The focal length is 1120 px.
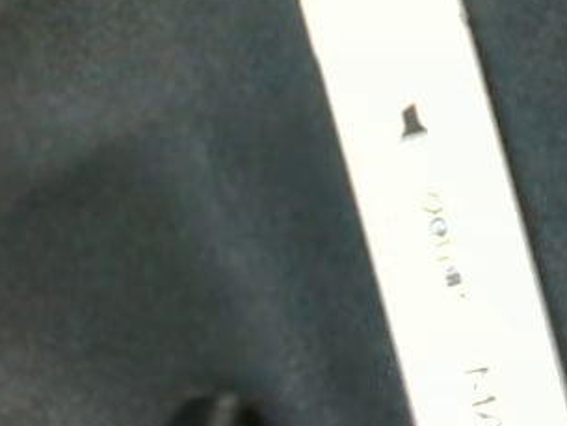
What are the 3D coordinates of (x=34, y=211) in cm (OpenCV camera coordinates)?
(-2.8, 0.0, 13.1)

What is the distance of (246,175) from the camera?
0.129m

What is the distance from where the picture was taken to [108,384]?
0.131 metres

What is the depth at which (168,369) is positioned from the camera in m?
0.130

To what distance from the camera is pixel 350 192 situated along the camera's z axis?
0.127 m

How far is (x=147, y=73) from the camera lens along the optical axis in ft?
0.425

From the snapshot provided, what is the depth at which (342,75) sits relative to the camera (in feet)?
0.417

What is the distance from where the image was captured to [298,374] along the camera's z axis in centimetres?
12.9

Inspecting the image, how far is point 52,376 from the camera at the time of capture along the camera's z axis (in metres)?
0.131

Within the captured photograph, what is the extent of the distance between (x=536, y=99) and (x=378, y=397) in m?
0.038

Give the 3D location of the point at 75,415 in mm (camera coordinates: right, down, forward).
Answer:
(-23, 23, 131)

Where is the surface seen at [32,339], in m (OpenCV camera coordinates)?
(-0.028, 0.014, 0.131)

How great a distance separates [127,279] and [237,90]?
25mm

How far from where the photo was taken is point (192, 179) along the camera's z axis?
129 mm

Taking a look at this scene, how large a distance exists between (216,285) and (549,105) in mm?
43

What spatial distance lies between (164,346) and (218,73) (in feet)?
0.104
